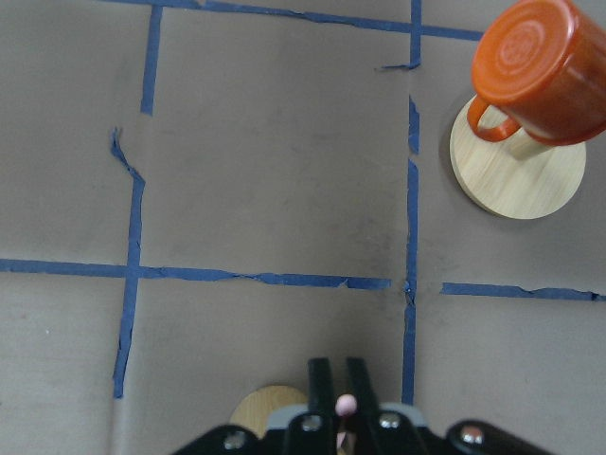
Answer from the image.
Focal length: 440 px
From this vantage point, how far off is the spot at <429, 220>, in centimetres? 39.1 centimetres
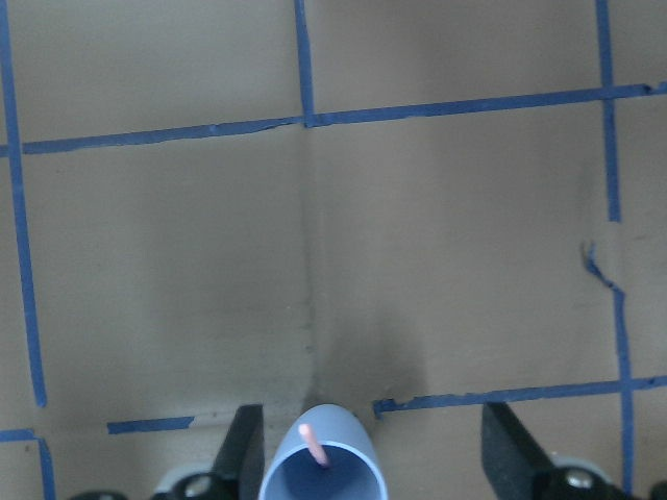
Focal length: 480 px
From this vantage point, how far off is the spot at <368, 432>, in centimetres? 40.0 centimetres
